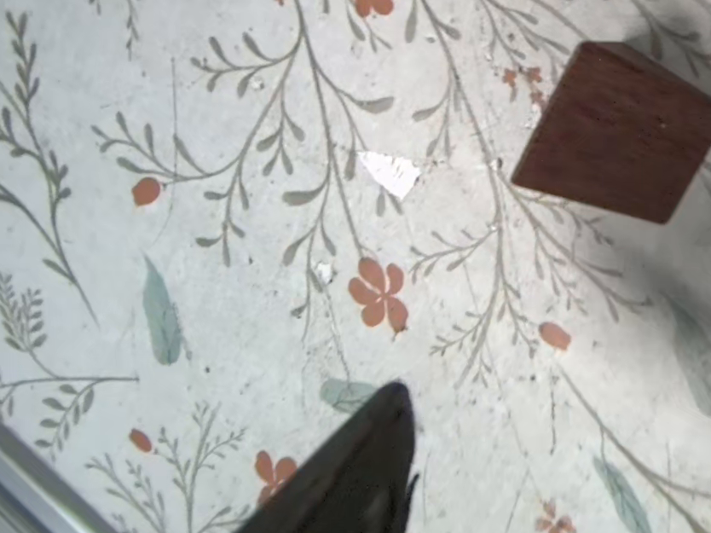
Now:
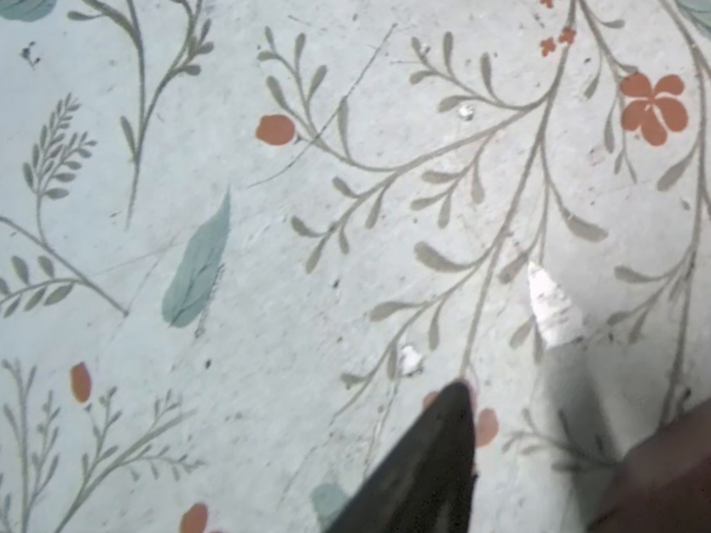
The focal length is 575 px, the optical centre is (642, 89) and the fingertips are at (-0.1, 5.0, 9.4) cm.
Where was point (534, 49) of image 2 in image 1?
[273, 5]
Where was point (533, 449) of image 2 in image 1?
[430, 268]
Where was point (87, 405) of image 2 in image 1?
[154, 450]
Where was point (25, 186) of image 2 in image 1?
[16, 351]
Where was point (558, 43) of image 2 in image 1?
out of view
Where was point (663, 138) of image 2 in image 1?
[391, 4]
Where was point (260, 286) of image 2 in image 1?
[205, 297]
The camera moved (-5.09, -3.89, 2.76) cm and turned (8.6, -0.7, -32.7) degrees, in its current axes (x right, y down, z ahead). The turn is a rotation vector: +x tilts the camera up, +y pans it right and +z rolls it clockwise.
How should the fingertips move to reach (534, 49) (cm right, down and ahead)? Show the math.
In image 1: (273, 5)
Lens distortion: small
Without the rotation = (273, 5) rotated by (-8.6, 0.7, 32.7) degrees = (371, -88)
Disparity in x = 371 − 534 = -163 px
Pixels from centre = 371 − 642 = -271 px
Depth = (focal length × move right − pixels from centre × move ahead) / disparity = (575 × (-5.09) − (-271) × 2.76) / (-163) = (-2926.75 − (-747.96)) / (-163) = -2178.79 / (-163) = 13.4 cm
Right of the camera = (x − centre x) × depth / focal length = (534 − 642) × 13.4 / 575 = -2.5 cm
Down from the camera = (y − centre y) × depth / focal length = (49 − 89) × 13.4 / 575 = -0.9 cm
From the fingertips = (right, down, depth) − fingertips = (-2.5, -0.9, 13.4) − (-0.1, 5.0, 9.4) = (-2.4, -5.9, 4.0) cm
Would closing now pinch that exact spot? no
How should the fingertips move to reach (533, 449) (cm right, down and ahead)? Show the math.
In image 1: (430, 268)
Lens distortion: small
Without the rotation = (430, 268) rotated by (-8.6, 0.7, 32.7) degrees = (339, 211)
Disparity in y = 211 − 449 = -238 px
Pixels from centre = 211 − 89 = 122 px
Depth = (focal length × move down − pixels from centre × move ahead) / disparity = (575 × (-3.89) − 122 × 2.76) / (-238) = (-2236.75 − 336.72) / (-238) = -2573.47 / (-238) = 10.8 cm
Right of the camera ≈ -2.0 cm
Down from the camera ≈ 6.4 cm
From the fingertips = (right, down, depth) − fingertips = (-2.0, 6.4, 10.8) − (-0.1, 5.0, 9.4) = (-1.9, 1.4, 1.4) cm
Would closing now pinch that exact spot? maybe
